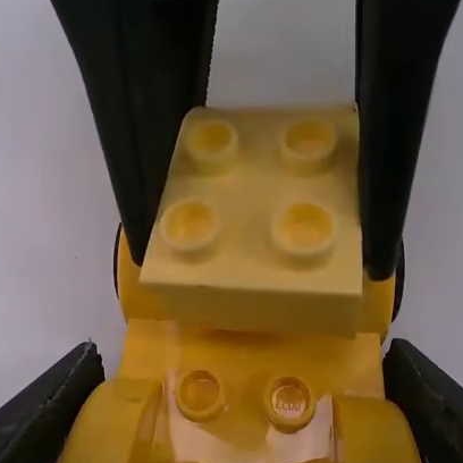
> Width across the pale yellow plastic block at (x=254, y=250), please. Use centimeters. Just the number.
3.5
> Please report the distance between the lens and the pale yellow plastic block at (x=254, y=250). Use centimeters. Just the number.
7.4
